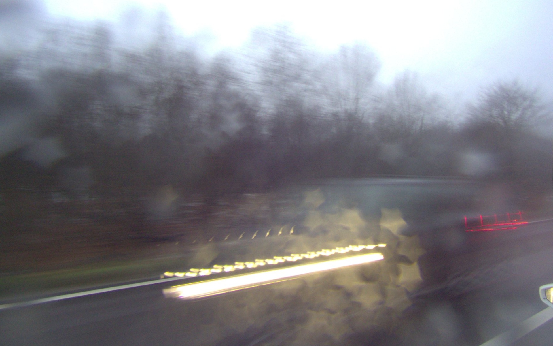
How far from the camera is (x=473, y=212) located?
11.6 ft

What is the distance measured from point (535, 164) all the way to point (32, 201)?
33635mm

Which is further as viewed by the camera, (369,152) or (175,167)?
(369,152)

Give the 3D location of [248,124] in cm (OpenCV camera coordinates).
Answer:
(-154, -247, 1447)

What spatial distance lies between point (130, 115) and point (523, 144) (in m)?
30.9

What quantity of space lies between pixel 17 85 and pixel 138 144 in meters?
9.68

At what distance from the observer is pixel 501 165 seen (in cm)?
2852

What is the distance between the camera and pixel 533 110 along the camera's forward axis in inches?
1027

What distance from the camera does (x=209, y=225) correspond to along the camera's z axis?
52.5 ft

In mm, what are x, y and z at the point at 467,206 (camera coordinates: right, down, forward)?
(2392, 383, 3584)

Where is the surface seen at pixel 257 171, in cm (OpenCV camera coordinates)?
(-90, -16, 1230)

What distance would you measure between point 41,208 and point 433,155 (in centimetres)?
2142

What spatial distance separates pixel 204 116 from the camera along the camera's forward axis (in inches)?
443

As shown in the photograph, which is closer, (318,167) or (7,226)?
(7,226)

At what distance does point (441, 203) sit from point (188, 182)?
745cm

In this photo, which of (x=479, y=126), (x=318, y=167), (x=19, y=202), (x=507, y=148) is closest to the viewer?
(x=19, y=202)

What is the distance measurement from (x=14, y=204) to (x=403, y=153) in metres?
18.0

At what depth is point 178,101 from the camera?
10.3 metres

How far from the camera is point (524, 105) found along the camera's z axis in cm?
2703

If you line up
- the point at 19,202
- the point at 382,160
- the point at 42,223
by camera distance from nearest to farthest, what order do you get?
the point at 19,202 → the point at 42,223 → the point at 382,160

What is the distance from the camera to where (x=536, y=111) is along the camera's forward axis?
85.6 ft

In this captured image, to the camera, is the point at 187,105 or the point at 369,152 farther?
the point at 369,152

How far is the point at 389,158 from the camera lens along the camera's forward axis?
20.1 metres
